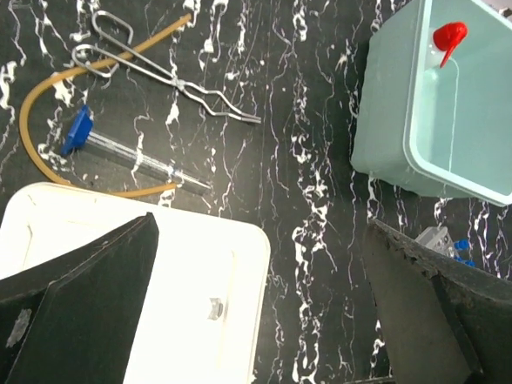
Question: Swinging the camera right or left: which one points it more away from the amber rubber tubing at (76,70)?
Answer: right

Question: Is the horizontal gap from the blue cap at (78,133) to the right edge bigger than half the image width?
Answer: yes

